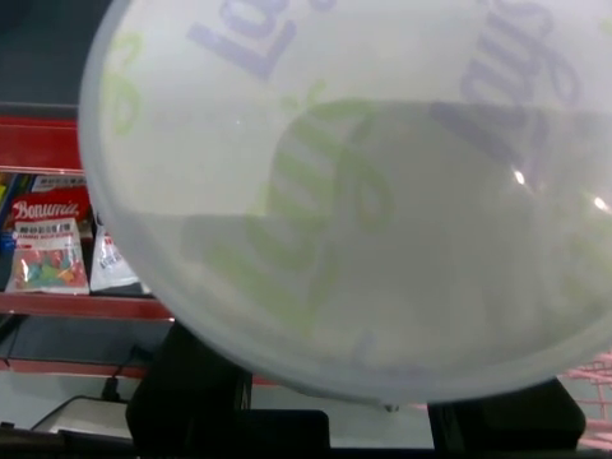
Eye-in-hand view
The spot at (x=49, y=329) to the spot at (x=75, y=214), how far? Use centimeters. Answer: 52.9 centimeters
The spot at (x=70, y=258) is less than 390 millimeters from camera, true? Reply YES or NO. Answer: NO
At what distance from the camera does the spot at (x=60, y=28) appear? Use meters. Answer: Roughly 0.304 meters.
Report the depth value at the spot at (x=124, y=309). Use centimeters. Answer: Around 65.6 centimeters.
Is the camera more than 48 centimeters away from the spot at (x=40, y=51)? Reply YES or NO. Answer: NO
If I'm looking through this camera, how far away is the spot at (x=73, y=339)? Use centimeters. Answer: I'd say 100.1 centimeters.
